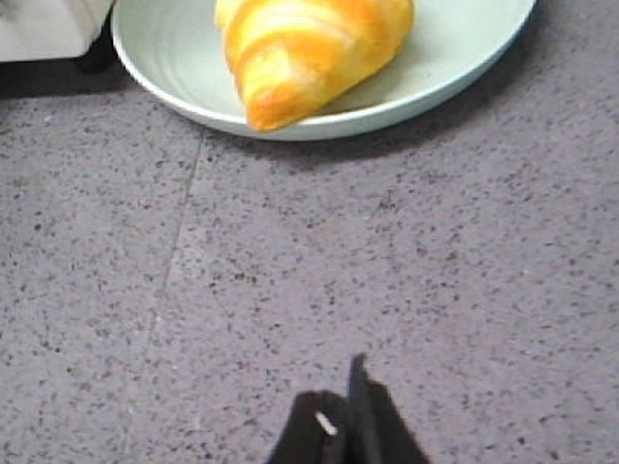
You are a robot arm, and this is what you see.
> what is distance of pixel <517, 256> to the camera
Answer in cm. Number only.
26.9
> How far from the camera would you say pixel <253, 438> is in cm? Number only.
24.3
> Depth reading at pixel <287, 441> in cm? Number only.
9.5
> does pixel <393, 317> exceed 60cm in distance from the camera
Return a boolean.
False
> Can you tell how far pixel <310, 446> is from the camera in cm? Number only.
9.3
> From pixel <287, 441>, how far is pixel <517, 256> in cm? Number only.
19.2
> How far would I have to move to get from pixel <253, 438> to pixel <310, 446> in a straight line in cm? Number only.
15.6
